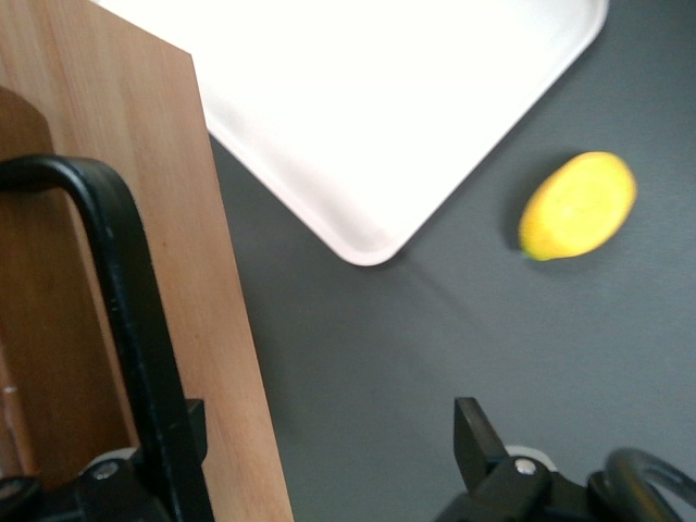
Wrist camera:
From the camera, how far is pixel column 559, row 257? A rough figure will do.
30cm
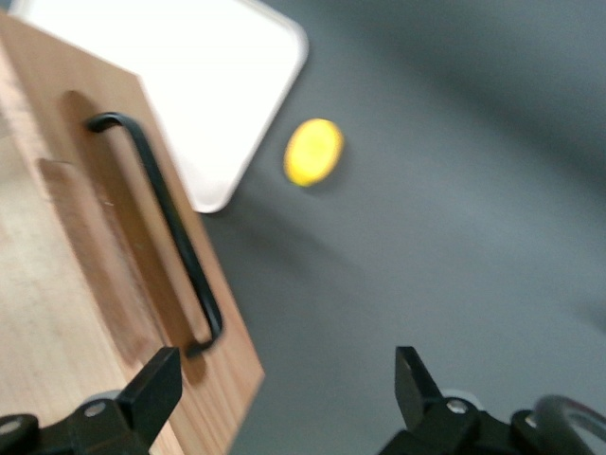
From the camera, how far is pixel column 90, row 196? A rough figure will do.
20cm
